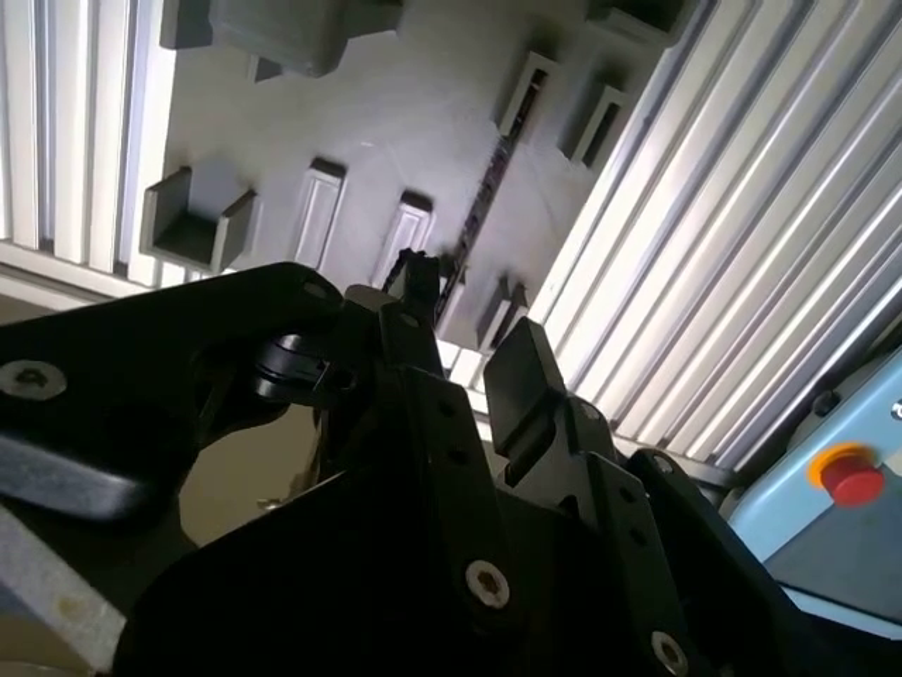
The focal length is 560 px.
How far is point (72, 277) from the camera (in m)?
0.32
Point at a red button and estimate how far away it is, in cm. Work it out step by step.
Position in the image: (850, 478)
Endpoints: (842, 457), (864, 503)
Size in pixels = sqrt((864 - 842)**2 + (503 - 457)**2) = 51 px
True size ~ 2.8 cm
Distance from the camera = focal length * true size / size in pixels = 560 * 2.8 / 51 = 30.7 cm
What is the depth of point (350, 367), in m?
0.10
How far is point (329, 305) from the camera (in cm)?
10.4
